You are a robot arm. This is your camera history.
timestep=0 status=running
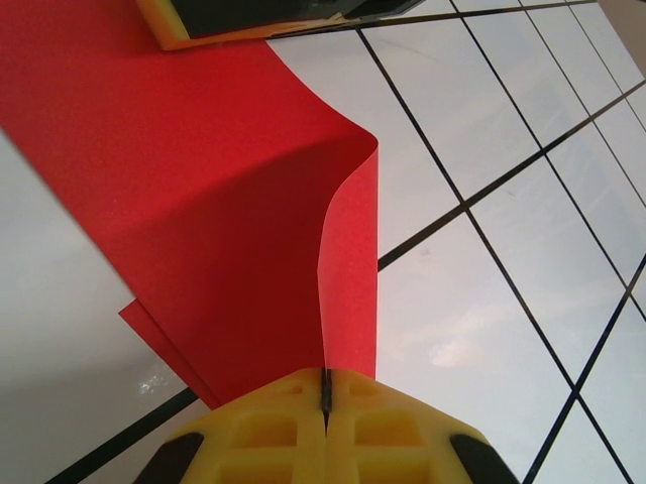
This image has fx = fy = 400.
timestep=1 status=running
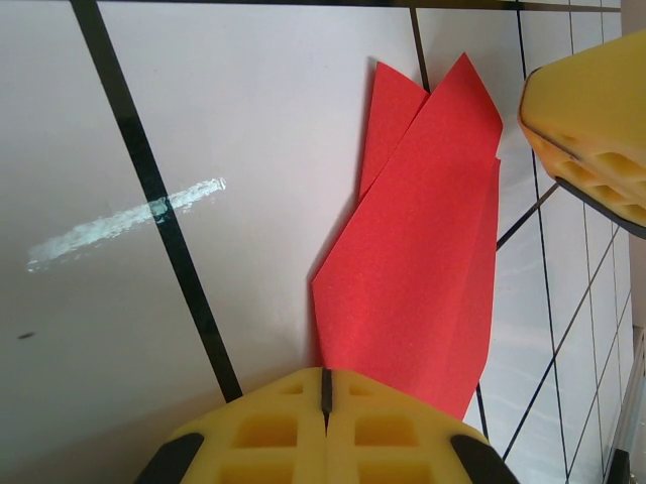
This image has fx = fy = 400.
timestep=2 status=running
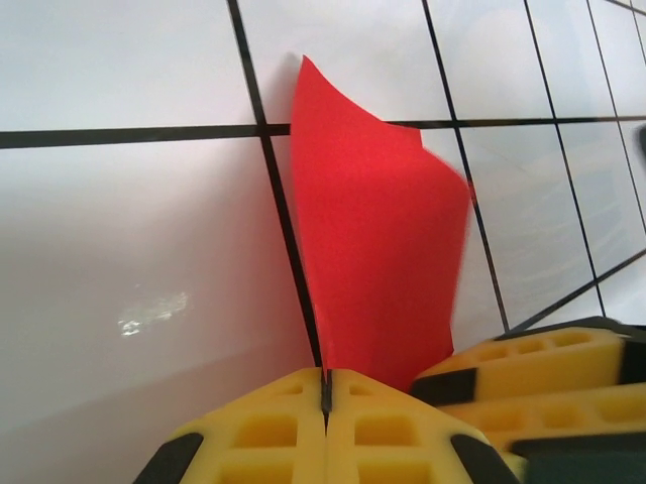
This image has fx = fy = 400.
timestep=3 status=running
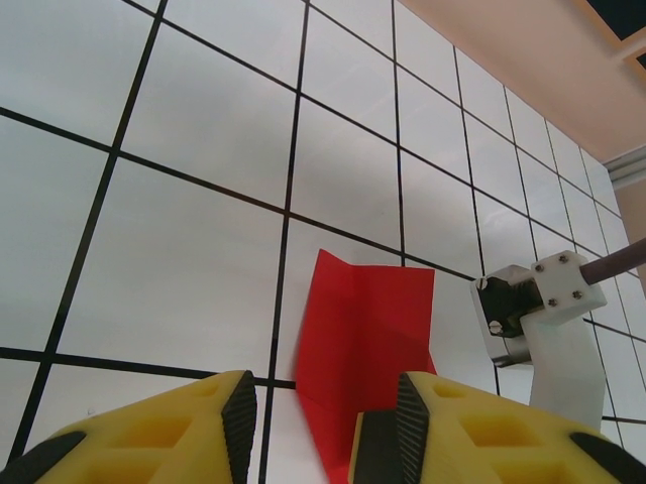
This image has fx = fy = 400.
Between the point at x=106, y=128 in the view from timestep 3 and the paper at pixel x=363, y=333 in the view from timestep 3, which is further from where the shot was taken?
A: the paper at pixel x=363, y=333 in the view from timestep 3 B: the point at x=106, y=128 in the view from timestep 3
A: the paper at pixel x=363, y=333 in the view from timestep 3
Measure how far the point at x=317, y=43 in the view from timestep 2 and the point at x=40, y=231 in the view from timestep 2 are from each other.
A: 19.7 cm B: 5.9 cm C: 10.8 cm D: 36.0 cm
C: 10.8 cm
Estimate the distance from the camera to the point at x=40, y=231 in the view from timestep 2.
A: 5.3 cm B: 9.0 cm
B: 9.0 cm
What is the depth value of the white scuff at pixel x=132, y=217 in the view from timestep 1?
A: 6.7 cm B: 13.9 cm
A: 6.7 cm
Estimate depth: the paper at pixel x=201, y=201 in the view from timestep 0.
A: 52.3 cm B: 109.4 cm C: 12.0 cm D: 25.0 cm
C: 12.0 cm
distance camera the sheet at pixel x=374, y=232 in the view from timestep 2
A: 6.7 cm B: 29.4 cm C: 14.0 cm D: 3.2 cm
C: 14.0 cm
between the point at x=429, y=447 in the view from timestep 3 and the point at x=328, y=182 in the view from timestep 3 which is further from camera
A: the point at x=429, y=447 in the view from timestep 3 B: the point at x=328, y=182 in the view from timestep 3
B: the point at x=328, y=182 in the view from timestep 3
